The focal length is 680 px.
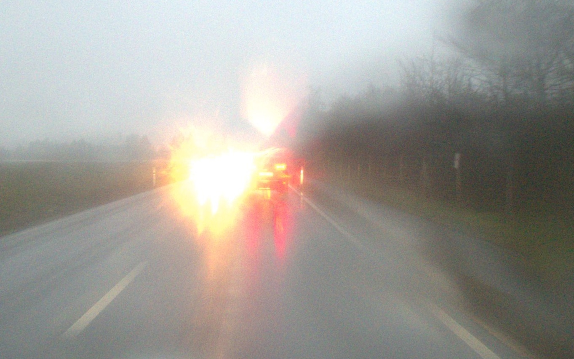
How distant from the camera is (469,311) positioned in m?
7.22

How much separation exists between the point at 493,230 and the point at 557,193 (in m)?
2.80

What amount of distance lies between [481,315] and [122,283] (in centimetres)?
409

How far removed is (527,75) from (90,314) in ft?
70.9

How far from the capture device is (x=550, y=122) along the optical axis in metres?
18.5

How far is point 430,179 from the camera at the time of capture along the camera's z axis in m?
28.3

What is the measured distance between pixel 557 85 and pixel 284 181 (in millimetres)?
11564

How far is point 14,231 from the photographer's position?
1575 cm

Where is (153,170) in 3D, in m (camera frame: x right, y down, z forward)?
(-7.85, -0.50, 39.74)

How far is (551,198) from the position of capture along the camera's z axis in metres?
18.5

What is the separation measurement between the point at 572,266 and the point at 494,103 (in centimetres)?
1206

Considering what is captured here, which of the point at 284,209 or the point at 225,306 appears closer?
the point at 225,306

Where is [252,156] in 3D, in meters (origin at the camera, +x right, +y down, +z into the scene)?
(-1.31, -0.80, 25.31)

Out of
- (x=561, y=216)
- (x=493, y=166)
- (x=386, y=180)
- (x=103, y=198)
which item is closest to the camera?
(x=561, y=216)

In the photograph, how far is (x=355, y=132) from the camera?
48.0 m

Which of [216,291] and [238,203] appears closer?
[216,291]

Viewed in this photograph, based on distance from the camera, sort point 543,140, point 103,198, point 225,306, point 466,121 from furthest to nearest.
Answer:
1. point 103,198
2. point 466,121
3. point 543,140
4. point 225,306

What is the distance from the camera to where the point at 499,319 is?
23.1 ft

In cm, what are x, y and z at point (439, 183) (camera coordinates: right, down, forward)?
(618, 17, 2766)

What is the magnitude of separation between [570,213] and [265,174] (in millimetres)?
11546

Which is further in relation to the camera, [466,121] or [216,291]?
[466,121]

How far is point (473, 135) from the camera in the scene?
24535 mm

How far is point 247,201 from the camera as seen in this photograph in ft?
83.1
